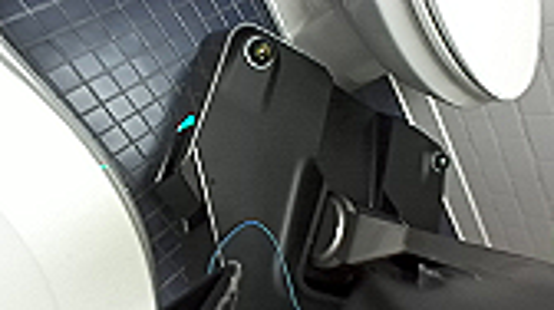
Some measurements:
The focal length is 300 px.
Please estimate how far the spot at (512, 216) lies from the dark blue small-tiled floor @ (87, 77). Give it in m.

1.508 meters.

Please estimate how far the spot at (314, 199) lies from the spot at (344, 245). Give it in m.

0.092 meters.

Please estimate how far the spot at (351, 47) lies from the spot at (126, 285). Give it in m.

0.693 meters.

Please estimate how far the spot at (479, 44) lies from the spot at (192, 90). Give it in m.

0.504 meters.

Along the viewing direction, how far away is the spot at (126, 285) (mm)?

300 millimeters.

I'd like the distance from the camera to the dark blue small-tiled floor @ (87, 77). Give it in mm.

635 millimeters.

